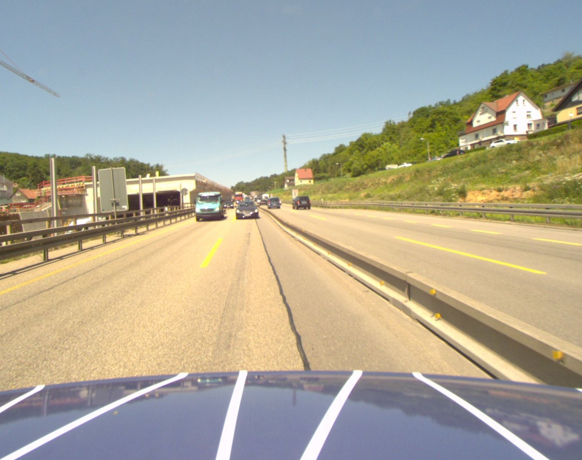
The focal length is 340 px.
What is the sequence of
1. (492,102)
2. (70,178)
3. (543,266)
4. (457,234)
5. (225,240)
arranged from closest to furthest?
(543,266)
(225,240)
(457,234)
(70,178)
(492,102)

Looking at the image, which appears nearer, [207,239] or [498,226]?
[207,239]

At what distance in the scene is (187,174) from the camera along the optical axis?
182 feet

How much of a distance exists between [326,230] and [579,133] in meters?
34.1

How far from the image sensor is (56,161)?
16600mm

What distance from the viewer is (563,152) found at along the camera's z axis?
35.9 metres

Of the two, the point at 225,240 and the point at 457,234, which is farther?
the point at 457,234

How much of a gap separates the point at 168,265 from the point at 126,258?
1964 millimetres

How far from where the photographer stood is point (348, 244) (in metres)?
11.9

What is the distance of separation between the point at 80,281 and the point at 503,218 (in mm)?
20253

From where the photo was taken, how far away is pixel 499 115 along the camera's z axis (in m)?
76.6

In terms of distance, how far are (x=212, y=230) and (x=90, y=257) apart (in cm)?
870

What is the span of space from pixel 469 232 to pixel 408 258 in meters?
7.33

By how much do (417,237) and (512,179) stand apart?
2918cm

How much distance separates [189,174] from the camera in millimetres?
55610

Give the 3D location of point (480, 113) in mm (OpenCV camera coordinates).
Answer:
(41493, -26495, 80973)

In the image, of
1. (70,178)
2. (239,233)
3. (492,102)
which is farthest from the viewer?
(492,102)

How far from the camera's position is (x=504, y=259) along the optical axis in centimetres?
926

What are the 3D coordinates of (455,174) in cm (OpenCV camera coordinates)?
(2168, -778, 4912)

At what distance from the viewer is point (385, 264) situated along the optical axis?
8.66m

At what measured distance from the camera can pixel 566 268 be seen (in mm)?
8148

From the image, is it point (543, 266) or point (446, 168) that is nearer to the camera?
point (543, 266)

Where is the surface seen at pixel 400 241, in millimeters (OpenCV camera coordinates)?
(3694, 366, 12605)
